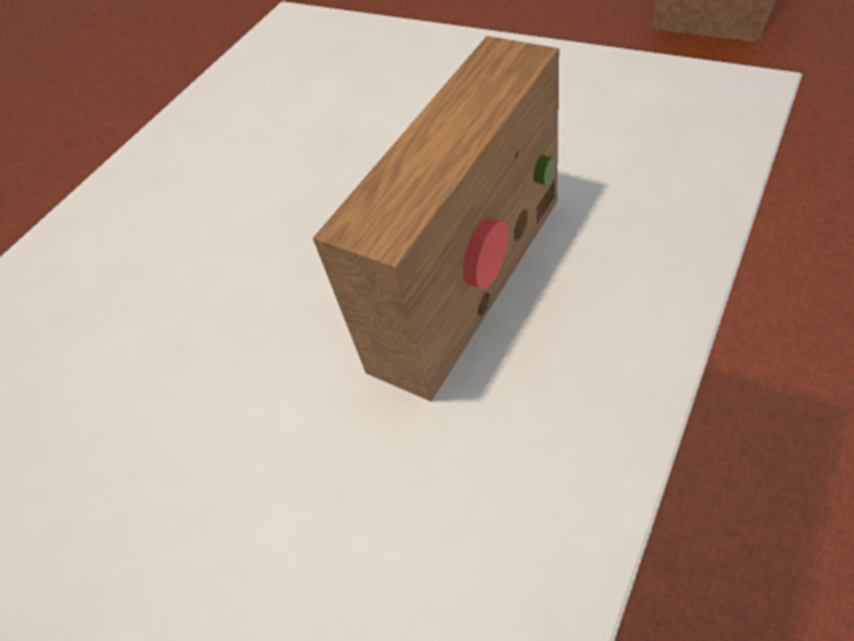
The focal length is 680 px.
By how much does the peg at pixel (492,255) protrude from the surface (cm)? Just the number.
0.9
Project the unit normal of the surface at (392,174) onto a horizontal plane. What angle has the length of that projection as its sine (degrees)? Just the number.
0
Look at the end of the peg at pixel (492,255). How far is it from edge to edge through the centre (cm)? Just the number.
4.3
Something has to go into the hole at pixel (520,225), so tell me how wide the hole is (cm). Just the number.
2.3
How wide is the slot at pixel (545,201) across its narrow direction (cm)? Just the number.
1.8
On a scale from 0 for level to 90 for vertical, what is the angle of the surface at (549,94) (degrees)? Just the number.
90
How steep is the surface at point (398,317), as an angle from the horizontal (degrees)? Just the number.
90
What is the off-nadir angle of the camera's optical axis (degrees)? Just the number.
38
